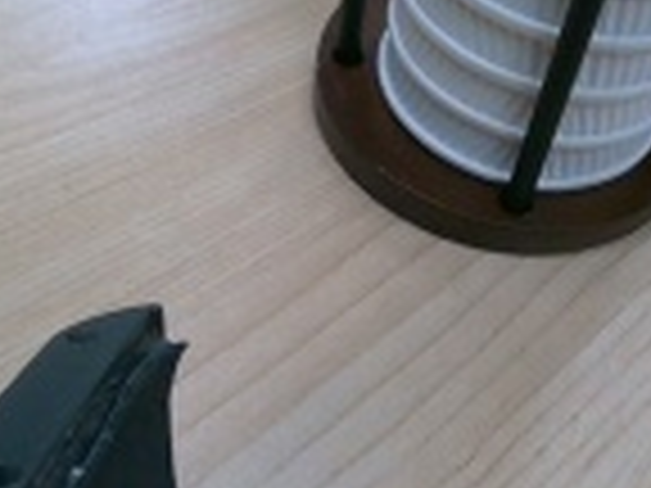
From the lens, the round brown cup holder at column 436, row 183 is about 246 mm away.
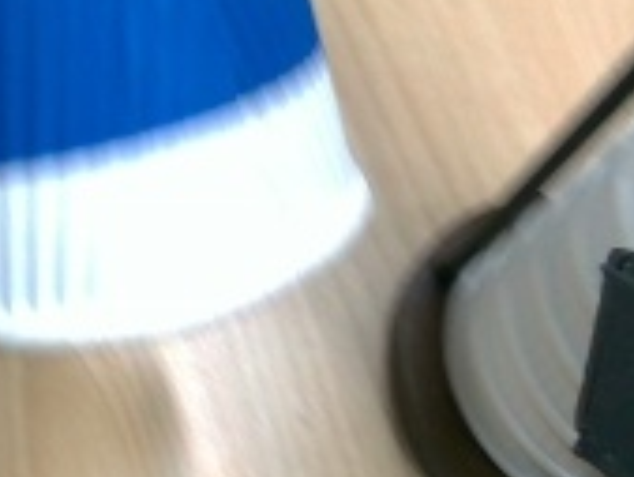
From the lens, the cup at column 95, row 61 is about 96 mm away.
